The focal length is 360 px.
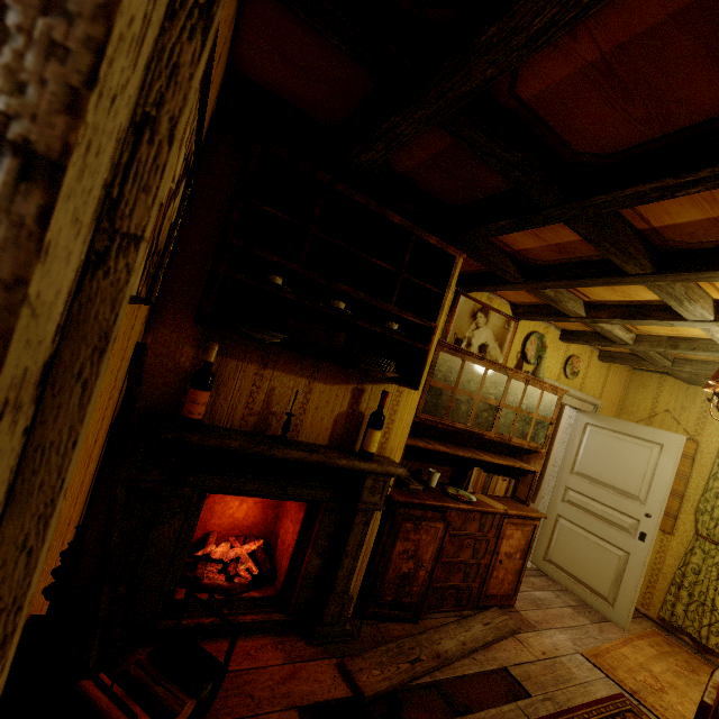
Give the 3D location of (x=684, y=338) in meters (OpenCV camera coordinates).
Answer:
(2.90, -0.19, 3.21)

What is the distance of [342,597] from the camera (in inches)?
95.4

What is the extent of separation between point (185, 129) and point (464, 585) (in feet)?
12.1

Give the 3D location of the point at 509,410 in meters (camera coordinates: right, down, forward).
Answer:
(1.39, 0.48, 3.34)

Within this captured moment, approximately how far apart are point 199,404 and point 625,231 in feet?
7.74

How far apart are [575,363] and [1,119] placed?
16.7 feet

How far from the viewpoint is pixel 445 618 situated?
119 inches

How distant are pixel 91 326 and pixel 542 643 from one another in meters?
4.12

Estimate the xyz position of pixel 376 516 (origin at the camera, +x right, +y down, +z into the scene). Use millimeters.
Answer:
(130, 1166, 2676)

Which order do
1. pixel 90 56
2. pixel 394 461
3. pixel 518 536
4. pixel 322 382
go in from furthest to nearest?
pixel 518 536 → pixel 394 461 → pixel 322 382 → pixel 90 56

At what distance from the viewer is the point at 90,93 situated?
27 cm

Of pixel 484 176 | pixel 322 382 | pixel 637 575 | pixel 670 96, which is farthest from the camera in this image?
pixel 637 575

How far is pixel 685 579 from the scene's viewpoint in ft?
12.9

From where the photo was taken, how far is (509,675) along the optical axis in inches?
104

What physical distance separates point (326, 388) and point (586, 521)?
3.86m

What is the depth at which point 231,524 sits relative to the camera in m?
2.70

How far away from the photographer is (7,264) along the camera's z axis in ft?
0.85

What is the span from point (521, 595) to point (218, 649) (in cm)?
317

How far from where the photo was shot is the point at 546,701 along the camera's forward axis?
97.1 inches

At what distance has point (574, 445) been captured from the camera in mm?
4594

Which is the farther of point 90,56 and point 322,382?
point 322,382

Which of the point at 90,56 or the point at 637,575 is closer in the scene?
the point at 90,56

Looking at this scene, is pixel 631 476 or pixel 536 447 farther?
pixel 631 476
